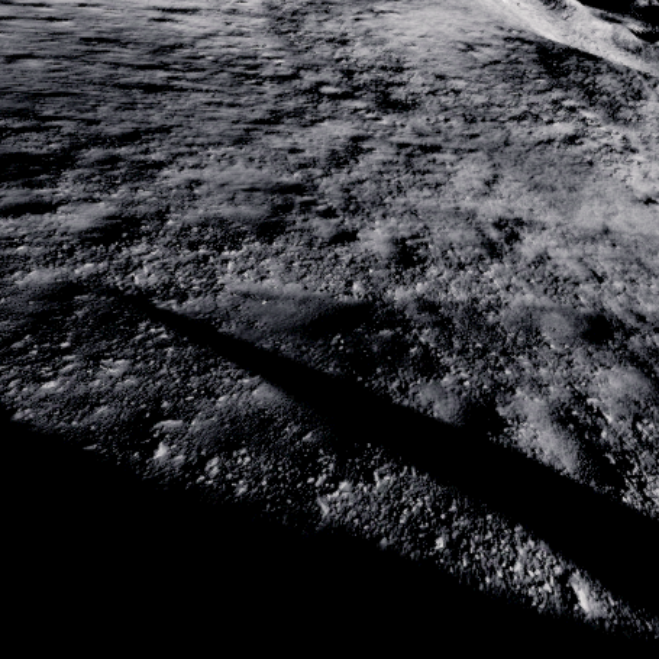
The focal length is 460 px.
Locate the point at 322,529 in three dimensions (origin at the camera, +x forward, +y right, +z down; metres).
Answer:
(2.78, -0.03, 1.16)

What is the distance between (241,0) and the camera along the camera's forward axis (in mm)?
23215

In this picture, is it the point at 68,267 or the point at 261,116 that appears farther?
the point at 261,116

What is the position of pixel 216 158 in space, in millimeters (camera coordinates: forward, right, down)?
(8959, -2145, -3299)

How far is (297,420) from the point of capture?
11.8 ft

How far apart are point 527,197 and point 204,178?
8.22 metres

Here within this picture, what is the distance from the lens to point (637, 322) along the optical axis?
7204 mm

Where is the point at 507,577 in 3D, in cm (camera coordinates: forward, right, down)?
(267, 103, 143)

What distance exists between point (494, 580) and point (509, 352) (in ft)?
10.2

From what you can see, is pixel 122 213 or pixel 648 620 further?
pixel 122 213

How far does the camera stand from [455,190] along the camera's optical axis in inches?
423

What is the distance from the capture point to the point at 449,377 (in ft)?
14.9

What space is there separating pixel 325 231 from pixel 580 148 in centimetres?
1468

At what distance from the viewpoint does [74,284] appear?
193 inches

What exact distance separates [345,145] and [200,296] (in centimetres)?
795

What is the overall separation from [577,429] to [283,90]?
14218 millimetres

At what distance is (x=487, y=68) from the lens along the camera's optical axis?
2375 cm

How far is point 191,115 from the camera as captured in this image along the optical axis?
10.9 metres

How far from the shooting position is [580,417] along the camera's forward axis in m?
4.37

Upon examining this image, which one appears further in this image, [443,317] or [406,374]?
[443,317]

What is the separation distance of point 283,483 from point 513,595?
148 centimetres

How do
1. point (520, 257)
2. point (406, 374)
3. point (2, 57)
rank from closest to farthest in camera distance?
point (406, 374)
point (520, 257)
point (2, 57)

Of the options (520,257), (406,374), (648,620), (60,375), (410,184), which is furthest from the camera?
(410,184)
